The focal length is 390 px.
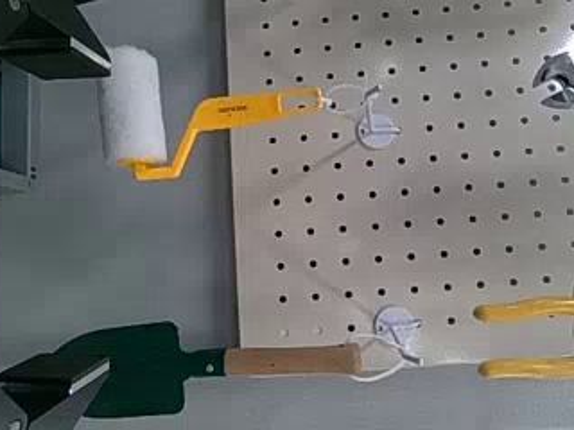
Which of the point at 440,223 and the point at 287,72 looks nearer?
the point at 440,223

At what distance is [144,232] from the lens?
390 millimetres

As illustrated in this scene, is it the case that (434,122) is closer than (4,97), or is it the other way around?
(434,122)

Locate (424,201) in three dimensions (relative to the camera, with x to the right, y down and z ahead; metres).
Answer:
(0.123, -0.012, 0.344)

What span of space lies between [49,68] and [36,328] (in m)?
0.35

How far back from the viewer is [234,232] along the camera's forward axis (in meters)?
0.38

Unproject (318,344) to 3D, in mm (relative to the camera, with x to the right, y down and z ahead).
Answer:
(28, 113, 336)

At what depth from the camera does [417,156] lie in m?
0.35

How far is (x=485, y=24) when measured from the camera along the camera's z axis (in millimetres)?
361

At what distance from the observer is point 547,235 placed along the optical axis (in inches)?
13.11

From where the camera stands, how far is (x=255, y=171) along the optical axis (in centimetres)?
35.9

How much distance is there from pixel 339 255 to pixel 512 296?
15.3 cm

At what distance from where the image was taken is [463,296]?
33.2 cm

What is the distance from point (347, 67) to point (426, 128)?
0.308 ft

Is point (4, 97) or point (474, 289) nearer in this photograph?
point (474, 289)

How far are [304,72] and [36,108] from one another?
0.896ft

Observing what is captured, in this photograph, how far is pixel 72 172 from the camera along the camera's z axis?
1.323ft

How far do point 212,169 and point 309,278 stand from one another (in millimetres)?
148

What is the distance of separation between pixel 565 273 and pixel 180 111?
39.3 cm

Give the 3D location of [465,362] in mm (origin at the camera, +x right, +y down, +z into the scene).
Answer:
(153, 127, 326)

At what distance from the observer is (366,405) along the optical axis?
34.8 centimetres
